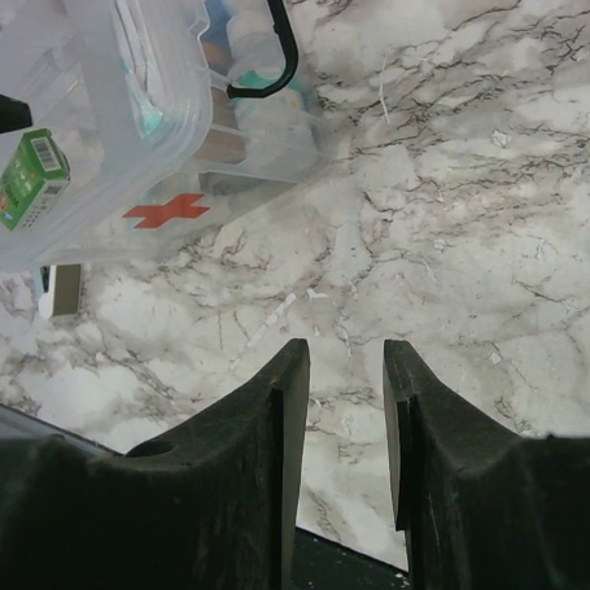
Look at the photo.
[request] Pulling the red cross at (x=180, y=206) to centre it in the picture: is the trailing edge its left or right side?
[reply] Left.
[request] Imagine looking back at the camera from the far side of the scene. Would the black handle at (x=291, y=38) be on your right or left compared to the red cross at (x=180, y=206)?
[reply] Left.
